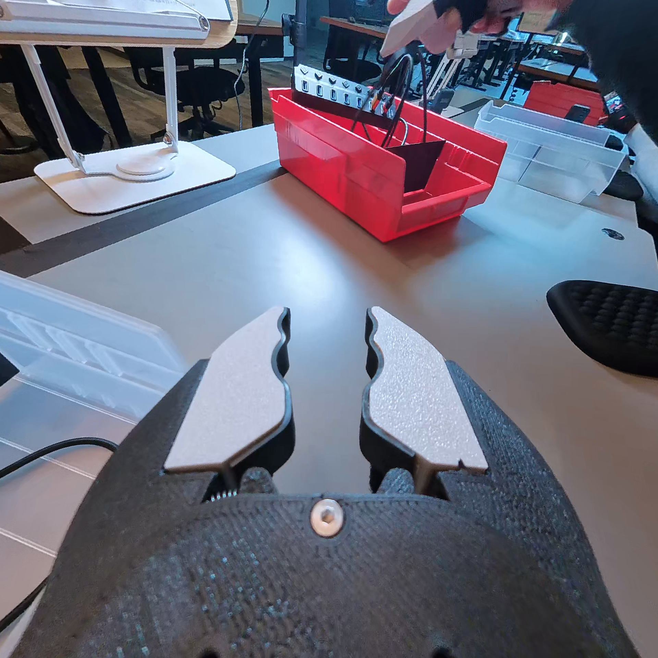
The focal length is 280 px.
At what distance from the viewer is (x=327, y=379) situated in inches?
9.06

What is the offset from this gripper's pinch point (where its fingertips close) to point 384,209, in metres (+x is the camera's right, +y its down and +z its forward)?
(0.067, -0.135, 0.188)

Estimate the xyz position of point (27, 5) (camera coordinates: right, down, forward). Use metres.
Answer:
(-0.247, -0.266, 0.227)

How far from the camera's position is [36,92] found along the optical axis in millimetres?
1179

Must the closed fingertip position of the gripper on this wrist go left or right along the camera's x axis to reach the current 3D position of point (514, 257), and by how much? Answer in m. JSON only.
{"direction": "right", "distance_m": 0.262}

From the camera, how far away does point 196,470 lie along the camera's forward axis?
0.201ft

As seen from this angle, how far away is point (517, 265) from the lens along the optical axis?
37.8 cm

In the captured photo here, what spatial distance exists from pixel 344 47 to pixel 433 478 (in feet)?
13.075

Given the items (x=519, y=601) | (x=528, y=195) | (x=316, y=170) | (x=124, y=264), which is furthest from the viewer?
(x=528, y=195)

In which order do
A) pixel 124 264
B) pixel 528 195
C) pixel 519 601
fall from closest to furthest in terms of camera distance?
pixel 519 601 → pixel 124 264 → pixel 528 195

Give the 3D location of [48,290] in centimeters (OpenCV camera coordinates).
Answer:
(-12.6, -1.7, 12.4)

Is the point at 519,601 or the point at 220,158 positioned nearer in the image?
the point at 519,601

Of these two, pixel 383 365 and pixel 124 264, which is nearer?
pixel 383 365

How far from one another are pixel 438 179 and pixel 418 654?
21.30 inches

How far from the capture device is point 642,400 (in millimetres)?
257

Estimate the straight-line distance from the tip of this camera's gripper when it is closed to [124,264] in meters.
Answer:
0.259

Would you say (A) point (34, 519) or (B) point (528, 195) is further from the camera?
(B) point (528, 195)

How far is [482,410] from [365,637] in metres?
0.057

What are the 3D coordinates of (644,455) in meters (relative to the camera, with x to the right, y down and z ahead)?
(0.254, 0.102, 0.222)

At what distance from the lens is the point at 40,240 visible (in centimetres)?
29.1

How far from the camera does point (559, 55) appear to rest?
2167 millimetres

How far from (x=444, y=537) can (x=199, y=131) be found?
2.689m

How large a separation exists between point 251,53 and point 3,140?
171.5cm

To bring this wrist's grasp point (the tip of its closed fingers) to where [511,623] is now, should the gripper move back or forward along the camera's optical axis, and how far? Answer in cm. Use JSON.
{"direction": "back", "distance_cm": 10.5}

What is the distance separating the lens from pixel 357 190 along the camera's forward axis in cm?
35.4

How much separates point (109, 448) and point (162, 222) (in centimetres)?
27.1

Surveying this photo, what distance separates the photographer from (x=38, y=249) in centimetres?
28.2
